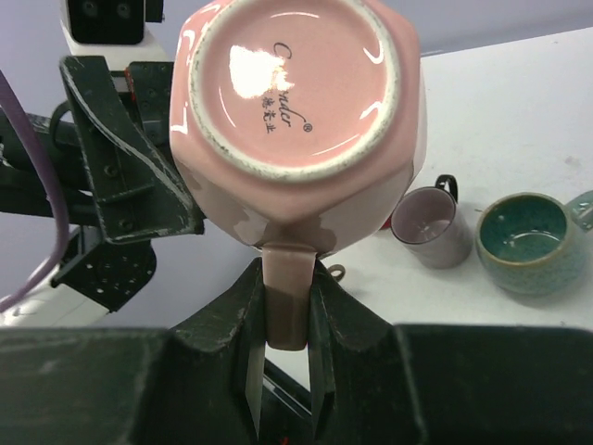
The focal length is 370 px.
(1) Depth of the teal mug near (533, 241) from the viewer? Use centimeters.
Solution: Around 45.1 centimeters.
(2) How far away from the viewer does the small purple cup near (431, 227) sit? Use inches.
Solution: Around 21.7 inches.
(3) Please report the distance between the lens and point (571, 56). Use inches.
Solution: Around 22.2 inches.
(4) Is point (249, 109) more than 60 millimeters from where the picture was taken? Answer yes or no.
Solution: Yes.
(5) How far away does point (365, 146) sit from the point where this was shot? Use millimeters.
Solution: Around 83 millimeters.
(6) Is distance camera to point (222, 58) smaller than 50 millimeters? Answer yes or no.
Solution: No.
